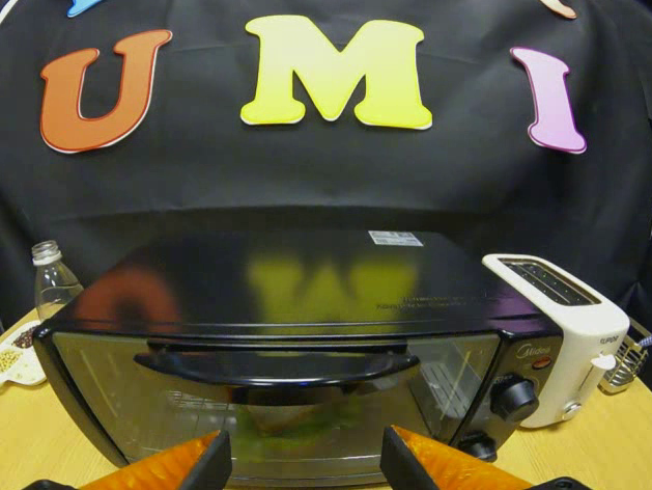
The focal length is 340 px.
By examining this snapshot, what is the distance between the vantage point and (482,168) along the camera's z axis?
566mm

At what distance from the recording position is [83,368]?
14.1 centimetres

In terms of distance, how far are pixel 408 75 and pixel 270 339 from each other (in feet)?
1.967

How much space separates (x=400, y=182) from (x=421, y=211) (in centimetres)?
6.9

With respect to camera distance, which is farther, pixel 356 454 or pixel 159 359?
pixel 356 454

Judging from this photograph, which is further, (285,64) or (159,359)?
(285,64)

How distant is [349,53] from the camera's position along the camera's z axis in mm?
520

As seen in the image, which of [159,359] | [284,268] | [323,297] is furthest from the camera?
[284,268]

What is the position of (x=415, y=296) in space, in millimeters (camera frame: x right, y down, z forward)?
(53, 33, 188)

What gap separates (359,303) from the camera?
0.579 ft

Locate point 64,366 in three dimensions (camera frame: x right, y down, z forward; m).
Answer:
(-0.157, 0.075, 0.139)

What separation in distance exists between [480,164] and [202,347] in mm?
600

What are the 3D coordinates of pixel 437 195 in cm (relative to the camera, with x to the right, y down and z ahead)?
(20.2, -10.6, 57.2)

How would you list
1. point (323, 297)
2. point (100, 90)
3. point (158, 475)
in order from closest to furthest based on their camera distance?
point (158, 475), point (323, 297), point (100, 90)

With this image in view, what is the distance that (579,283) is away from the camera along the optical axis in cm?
29.8

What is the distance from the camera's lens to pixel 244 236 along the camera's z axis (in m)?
0.312

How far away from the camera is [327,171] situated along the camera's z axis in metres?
0.554

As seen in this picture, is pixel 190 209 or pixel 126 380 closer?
pixel 126 380

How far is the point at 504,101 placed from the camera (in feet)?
1.745

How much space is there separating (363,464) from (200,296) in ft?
0.588

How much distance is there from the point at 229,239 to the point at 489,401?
0.856 feet

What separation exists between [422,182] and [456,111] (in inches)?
7.32

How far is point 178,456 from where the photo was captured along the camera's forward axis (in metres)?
0.096
